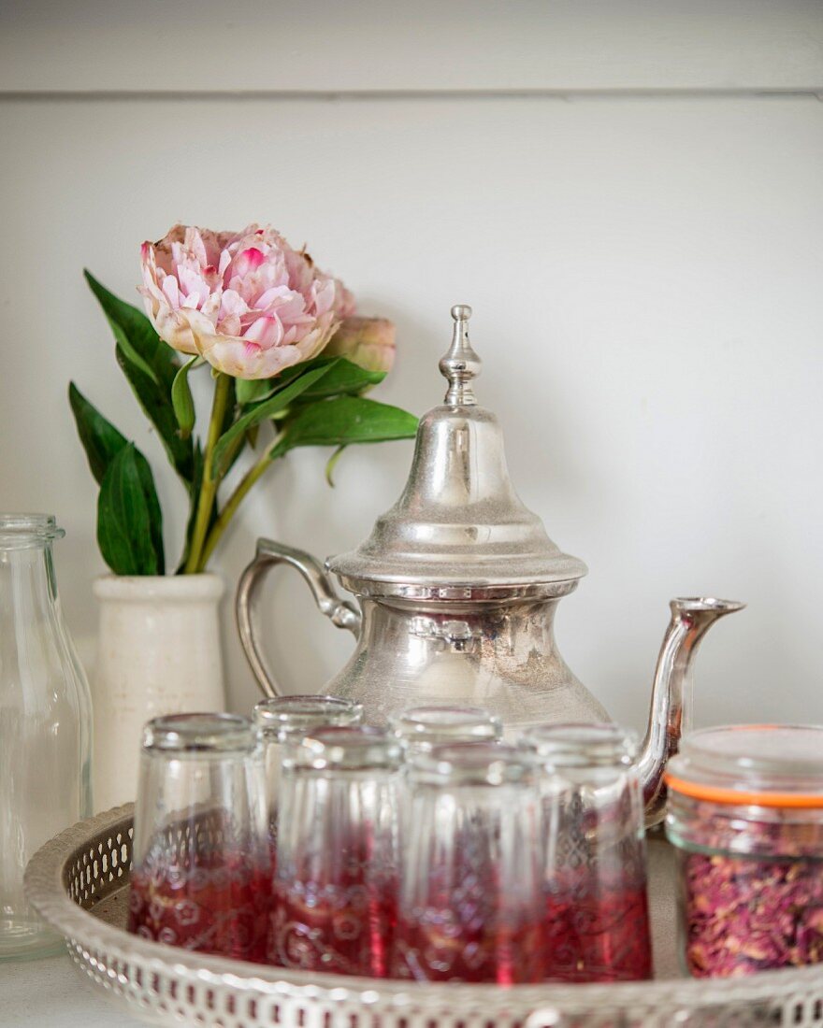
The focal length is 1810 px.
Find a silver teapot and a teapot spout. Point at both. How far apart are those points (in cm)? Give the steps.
Silver teapot: pixel (471, 592), depth ~ 72.0 cm
Teapot spout: pixel (675, 694), depth ~ 73.7 cm
Difference across the image ~ 9.3 cm
Depth difference = 73.7 - 72.0 = 1.7 cm
Total distance = sqrt(difference across the image**2 + depth difference**2) = sqrt(9.3**2 + 1.7**2) = 9.5 cm
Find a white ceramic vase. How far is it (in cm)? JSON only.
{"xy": [150, 666], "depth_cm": 83.7}
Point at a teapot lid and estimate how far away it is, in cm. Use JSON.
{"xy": [459, 503], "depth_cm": 75.6}
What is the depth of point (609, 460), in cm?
89.7
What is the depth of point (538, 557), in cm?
74.4
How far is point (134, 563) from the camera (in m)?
0.862
